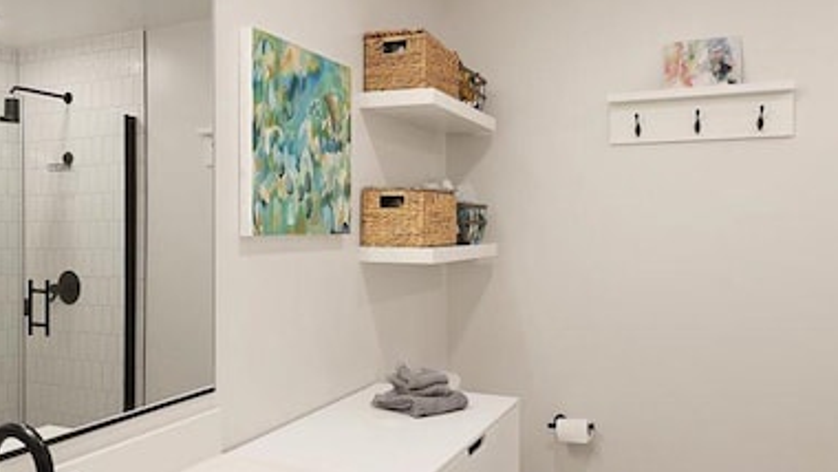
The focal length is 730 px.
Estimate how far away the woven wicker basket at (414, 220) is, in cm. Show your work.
Opposite edges: (359, 216), (458, 216)
Actual size ≈ 32.7 cm
Size in pixels = 458 - 359 = 99 px
Depth = focal length * actual size / size in pixels = 730 * 32.7 / 99 = 241.1 cm
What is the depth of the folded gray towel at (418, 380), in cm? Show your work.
Opposite edges: (387, 378), (450, 378)
Actual size ≈ 18.9 cm
Size in pixels = 450 - 387 = 63 px
Depth = focal length * actual size / size in pixels = 730 * 18.9 / 63 = 219.0 cm
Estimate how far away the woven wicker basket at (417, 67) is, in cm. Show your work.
Opposite edges: (362, 59), (461, 66)
Actual size ≈ 33.1 cm
Size in pixels = sqrt((461 - 362)^2 + (66 - 59)^2) = 99 px
Depth = focal length * actual size / size in pixels = 730 * 33.1 / 99 = 244.1 cm
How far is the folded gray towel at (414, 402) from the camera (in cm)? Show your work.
Opposite edges: (371, 404), (467, 404)
Actual size ≈ 28.2 cm
Size in pixels = 467 - 371 = 96 px
Depth = focal length * actual size / size in pixels = 730 * 28.2 / 96 = 214.4 cm
